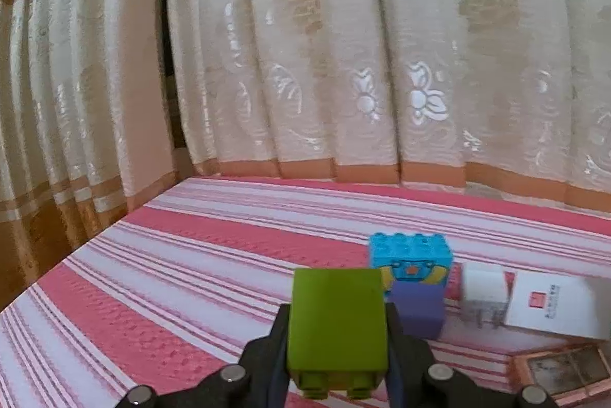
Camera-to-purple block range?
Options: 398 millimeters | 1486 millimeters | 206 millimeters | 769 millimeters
206 millimeters
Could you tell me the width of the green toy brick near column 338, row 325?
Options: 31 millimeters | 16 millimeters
31 millimeters
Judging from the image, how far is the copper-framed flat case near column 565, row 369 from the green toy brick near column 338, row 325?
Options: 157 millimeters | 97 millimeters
157 millimeters
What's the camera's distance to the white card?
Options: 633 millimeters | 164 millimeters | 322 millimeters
164 millimeters
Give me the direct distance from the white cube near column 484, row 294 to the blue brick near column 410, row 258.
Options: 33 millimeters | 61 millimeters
61 millimeters
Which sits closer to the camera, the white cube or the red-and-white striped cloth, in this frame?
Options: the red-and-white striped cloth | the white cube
the white cube
